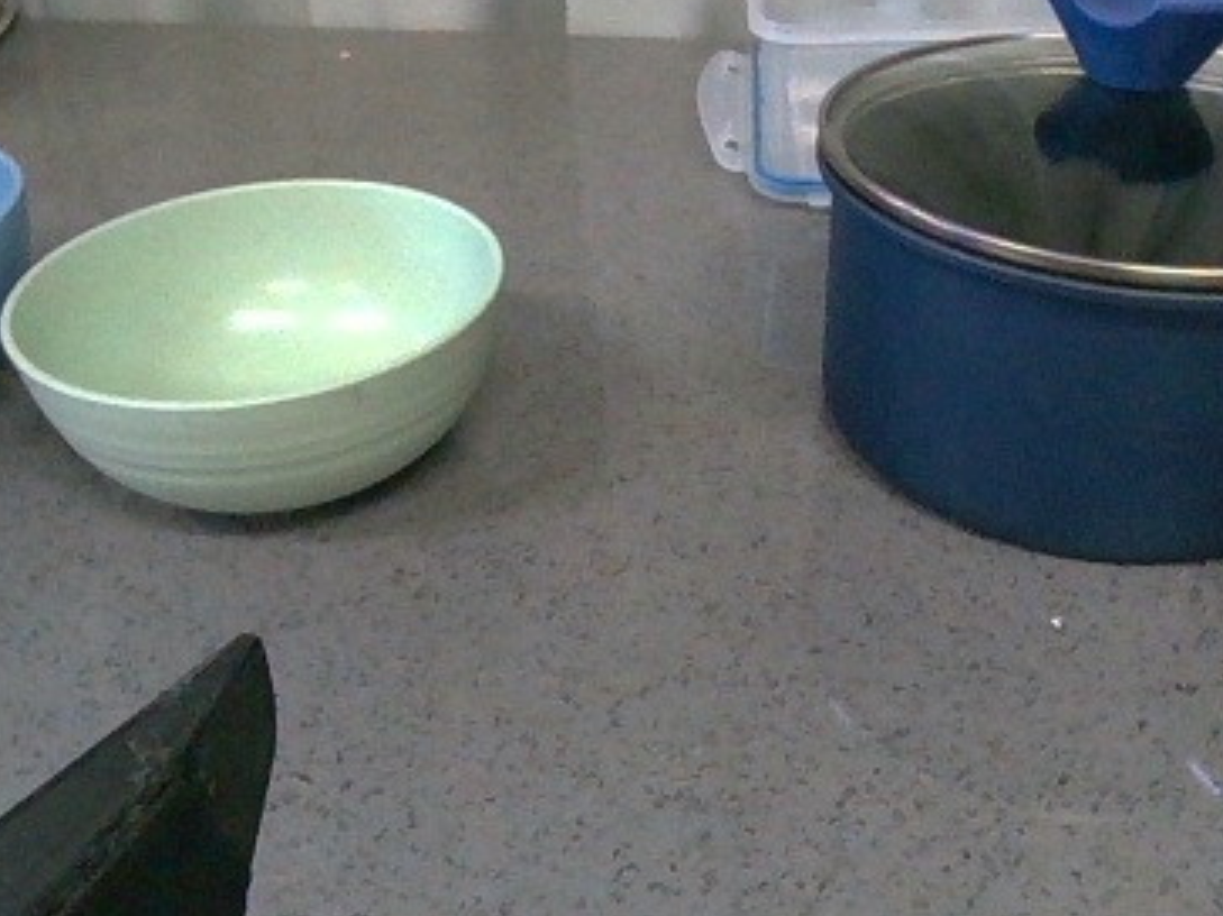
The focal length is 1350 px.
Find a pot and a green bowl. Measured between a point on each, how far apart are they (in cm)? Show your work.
Pot: pixel (1214, 382), depth ≈ 31.3 cm
Green bowl: pixel (257, 348), depth ≈ 42.2 cm
Gap across the image ≈ 25.9 cm
Depth gap = 42.2 - 31.3 = 10.9 cm
Straight-line distance = √(gap across the image² + depth gap²) = √(25.9² + 10.9²) = 28.1 cm
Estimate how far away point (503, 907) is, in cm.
26.1
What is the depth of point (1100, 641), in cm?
32.4
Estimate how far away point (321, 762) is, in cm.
29.2
